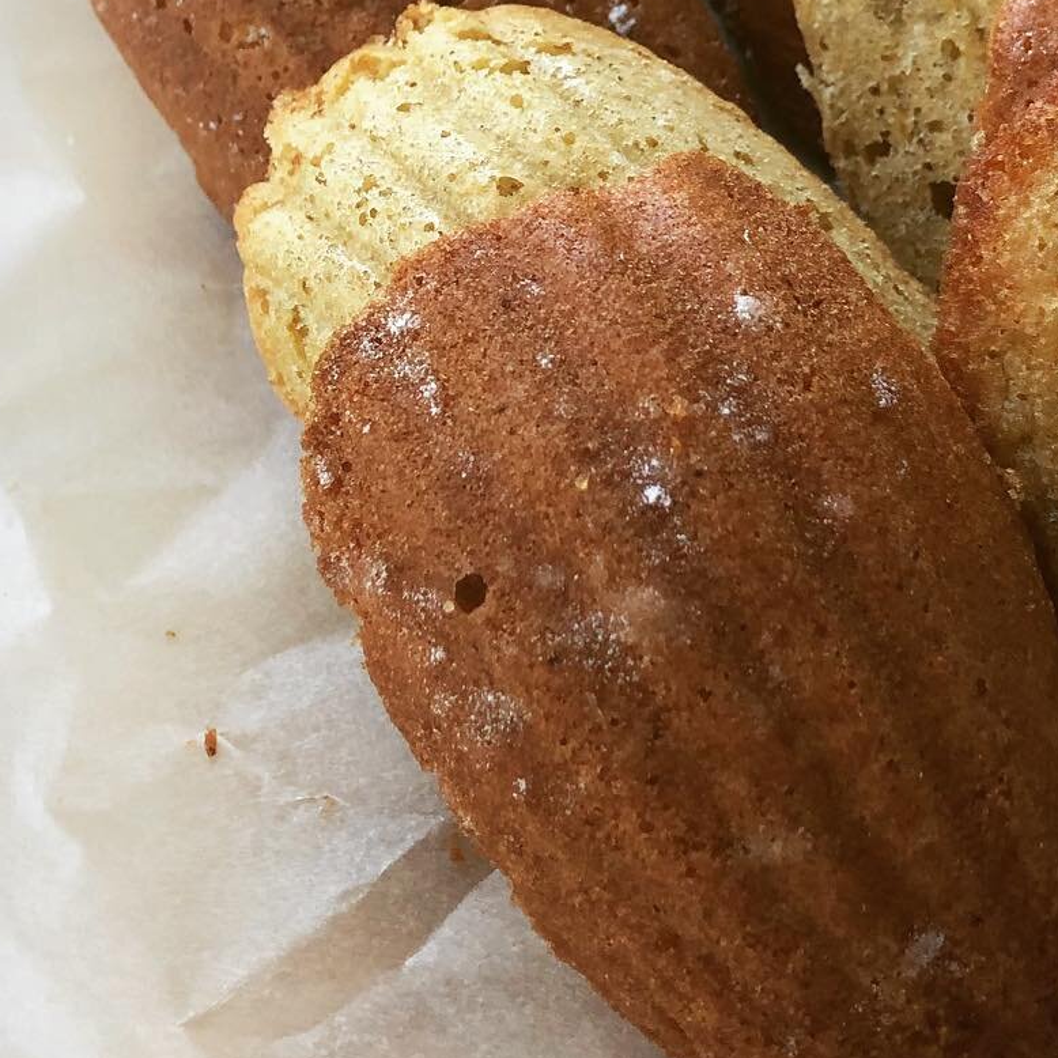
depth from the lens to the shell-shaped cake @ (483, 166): 22.4 cm
